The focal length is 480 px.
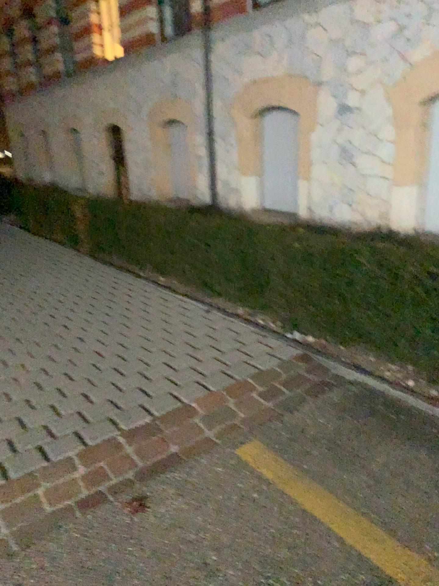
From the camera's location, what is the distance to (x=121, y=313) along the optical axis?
4336 millimetres

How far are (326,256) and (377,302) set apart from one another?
0.48 metres

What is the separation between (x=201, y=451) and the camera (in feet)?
8.10

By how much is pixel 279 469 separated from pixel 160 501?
0.57 meters

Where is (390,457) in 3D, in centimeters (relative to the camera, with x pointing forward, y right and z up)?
(232, 83, -82)

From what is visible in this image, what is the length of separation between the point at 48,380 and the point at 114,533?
1.54 m

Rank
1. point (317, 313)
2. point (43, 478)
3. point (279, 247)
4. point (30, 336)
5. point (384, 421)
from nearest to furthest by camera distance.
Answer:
point (43, 478) < point (384, 421) < point (317, 313) < point (279, 247) < point (30, 336)

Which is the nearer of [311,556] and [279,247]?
[311,556]

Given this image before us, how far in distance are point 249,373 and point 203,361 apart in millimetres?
363

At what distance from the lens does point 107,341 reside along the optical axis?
12.6ft

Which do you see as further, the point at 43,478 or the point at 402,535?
the point at 43,478

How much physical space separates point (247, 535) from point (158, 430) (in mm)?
872

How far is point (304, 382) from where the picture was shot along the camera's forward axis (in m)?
3.04

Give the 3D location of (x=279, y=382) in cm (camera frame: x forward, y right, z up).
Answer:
(306, 38, -60)

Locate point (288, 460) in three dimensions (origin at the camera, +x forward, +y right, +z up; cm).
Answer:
(238, 34, -85)

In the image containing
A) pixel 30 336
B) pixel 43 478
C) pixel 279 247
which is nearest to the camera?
pixel 43 478

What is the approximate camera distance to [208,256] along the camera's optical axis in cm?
436

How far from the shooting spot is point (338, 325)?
3.26 m

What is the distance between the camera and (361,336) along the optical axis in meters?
3.12

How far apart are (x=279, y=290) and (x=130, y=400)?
141 centimetres

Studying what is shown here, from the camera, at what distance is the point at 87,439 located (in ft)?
8.54

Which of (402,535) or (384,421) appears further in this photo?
(384,421)

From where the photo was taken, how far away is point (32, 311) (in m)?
4.50
